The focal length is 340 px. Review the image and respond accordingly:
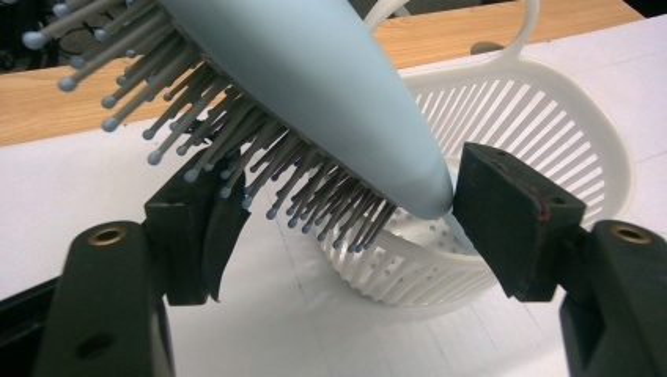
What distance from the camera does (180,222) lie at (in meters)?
0.073

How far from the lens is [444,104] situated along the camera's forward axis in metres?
0.185

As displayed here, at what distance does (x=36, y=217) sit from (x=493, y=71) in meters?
0.269

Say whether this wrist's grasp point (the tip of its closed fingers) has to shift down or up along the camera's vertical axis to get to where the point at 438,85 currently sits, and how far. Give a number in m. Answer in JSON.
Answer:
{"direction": "up", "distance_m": 0.047}

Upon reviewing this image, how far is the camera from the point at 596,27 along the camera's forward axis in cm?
40.7

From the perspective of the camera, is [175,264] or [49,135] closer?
[175,264]

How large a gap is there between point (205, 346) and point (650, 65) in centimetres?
47.7

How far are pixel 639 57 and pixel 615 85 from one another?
65mm

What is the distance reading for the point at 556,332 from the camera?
0.646 ft

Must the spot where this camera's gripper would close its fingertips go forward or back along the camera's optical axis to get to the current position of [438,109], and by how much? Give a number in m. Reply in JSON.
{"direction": "forward", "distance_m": 0.079}

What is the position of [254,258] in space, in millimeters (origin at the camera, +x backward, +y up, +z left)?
(-201, -41, 47)

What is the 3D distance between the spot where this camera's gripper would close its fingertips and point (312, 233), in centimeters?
11.2

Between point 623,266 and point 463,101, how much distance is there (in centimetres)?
14.1

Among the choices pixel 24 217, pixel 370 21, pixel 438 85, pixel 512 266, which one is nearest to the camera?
pixel 512 266

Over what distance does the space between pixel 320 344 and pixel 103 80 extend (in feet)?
0.907

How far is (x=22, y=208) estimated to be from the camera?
201mm

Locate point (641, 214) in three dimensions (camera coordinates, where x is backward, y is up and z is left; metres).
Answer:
(-0.249, -0.019, -0.226)

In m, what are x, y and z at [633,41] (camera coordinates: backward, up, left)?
(-0.368, 0.160, -0.324)

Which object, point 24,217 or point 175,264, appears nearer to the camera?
point 175,264

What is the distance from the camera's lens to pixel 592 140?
0.527ft

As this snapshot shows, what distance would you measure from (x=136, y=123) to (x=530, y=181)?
0.252 meters

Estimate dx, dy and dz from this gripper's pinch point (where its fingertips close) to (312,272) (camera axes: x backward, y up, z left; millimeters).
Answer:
(-93, -54, 17)

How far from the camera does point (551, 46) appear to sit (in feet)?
1.145

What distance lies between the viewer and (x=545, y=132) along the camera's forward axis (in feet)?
0.624

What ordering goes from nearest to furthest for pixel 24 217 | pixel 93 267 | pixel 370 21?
pixel 93 267 → pixel 370 21 → pixel 24 217

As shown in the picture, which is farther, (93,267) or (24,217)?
(24,217)

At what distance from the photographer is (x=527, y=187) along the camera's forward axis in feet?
0.265
